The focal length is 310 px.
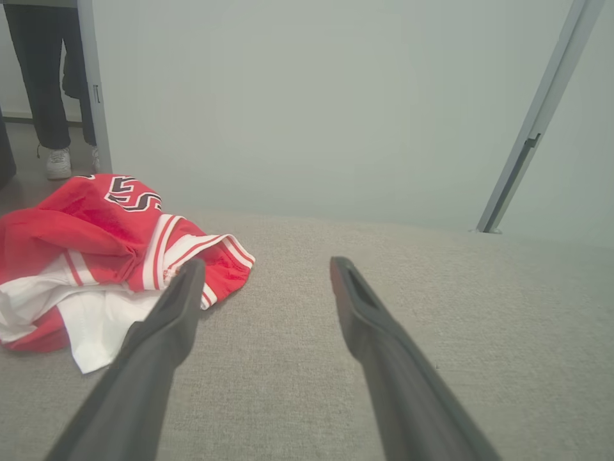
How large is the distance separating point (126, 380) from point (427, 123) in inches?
31.55

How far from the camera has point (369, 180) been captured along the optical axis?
799mm

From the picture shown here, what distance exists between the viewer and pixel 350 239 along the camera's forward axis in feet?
1.45

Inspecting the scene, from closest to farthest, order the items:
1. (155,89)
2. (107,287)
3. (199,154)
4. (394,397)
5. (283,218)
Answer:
(394,397), (107,287), (283,218), (155,89), (199,154)

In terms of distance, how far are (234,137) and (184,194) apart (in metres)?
0.19

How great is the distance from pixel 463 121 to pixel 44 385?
85.3 cm

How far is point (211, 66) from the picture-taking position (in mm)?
616

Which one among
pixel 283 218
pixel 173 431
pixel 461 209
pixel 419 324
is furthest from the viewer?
pixel 461 209

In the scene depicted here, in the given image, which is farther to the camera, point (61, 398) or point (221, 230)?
point (221, 230)

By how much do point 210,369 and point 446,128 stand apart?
0.74 metres

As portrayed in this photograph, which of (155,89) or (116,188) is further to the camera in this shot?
(155,89)

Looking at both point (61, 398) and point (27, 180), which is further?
point (27, 180)

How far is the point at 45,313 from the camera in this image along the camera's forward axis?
8.38 inches

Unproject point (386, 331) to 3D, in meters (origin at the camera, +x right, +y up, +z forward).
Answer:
(0.018, -0.023, 0.076)

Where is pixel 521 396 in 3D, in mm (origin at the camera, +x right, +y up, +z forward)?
(163, -126, 257)

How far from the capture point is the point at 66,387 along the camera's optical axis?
0.662ft

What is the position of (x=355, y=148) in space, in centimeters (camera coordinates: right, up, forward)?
(11.0, 18.8, 75.2)

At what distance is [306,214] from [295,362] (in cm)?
58.8

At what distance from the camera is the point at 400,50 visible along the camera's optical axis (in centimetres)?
66.2

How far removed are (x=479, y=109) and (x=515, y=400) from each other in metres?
0.68

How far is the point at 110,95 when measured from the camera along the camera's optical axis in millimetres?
611

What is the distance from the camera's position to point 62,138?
1.39 metres

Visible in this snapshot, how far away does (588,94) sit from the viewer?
29.99 inches
